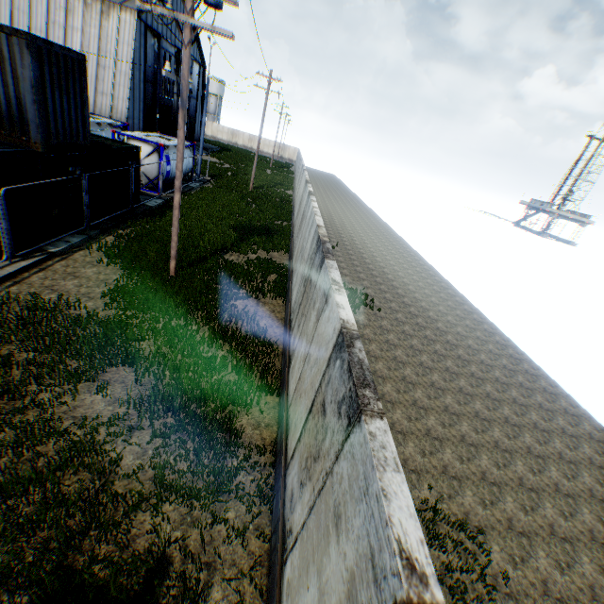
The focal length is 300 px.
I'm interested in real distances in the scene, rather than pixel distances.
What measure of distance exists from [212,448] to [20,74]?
11.6 meters

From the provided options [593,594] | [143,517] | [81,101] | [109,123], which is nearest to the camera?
[143,517]

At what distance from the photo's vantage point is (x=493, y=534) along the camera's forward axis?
5902mm

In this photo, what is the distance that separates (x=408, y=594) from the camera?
1.51 metres

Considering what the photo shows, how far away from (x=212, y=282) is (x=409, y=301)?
32.0 feet

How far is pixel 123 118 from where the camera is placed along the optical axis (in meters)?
28.9

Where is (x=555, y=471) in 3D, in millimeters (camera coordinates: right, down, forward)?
(6552, 4380, 7809)

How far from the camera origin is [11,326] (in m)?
6.84

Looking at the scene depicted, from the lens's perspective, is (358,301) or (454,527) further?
(358,301)

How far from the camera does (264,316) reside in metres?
10.6

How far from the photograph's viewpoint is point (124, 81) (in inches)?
1109

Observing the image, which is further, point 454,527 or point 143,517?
point 454,527

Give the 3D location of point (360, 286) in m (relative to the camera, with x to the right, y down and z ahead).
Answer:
(2.97, -0.80, 15.45)

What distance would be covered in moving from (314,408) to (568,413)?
11.2 m

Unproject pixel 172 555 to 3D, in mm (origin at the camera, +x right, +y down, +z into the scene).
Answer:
(-1878, 3668, 4371)

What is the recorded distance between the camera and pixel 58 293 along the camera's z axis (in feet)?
28.8

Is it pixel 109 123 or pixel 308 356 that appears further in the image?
pixel 109 123

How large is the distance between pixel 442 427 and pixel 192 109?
54891 mm

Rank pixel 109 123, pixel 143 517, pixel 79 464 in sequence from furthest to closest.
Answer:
1. pixel 109 123
2. pixel 79 464
3. pixel 143 517

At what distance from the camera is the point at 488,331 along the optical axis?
579 inches

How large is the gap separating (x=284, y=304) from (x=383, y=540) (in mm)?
10087

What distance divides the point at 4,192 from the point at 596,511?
673 inches

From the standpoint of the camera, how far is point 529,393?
1081 cm
